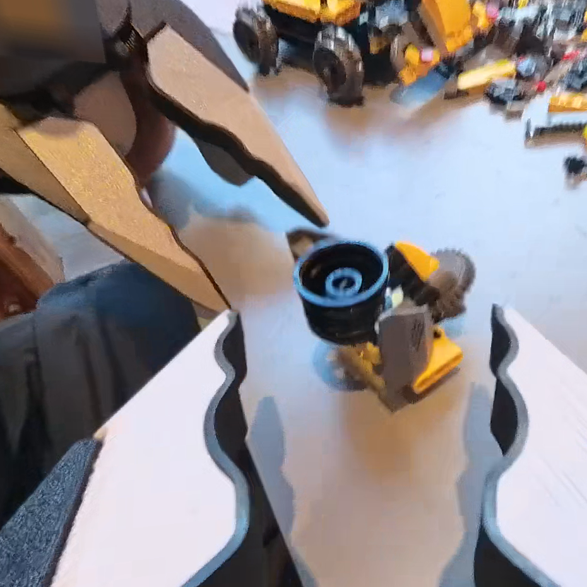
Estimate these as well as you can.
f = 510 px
Point (434, 190) lies at roughly 264 mm from the camera.
Point (375, 422) lies at roughly 181 mm from the camera.
Point (371, 554) lies at roughly 149 mm from the camera.
Point (225, 505) lies at roughly 75 mm from the camera.
Point (29, 351) lies at roughly 370 mm from the camera.
